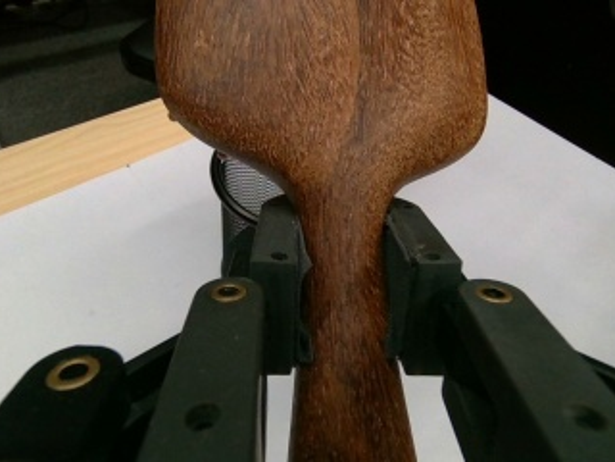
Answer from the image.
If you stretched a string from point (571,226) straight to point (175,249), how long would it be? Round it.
Roughly 13 inches in a straight line.
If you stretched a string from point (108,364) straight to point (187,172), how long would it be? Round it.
Roughly 12 inches in a straight line.
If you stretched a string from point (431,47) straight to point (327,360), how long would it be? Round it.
Roughly 3 inches in a straight line.
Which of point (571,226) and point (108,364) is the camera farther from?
Point (571,226) lies farther out.
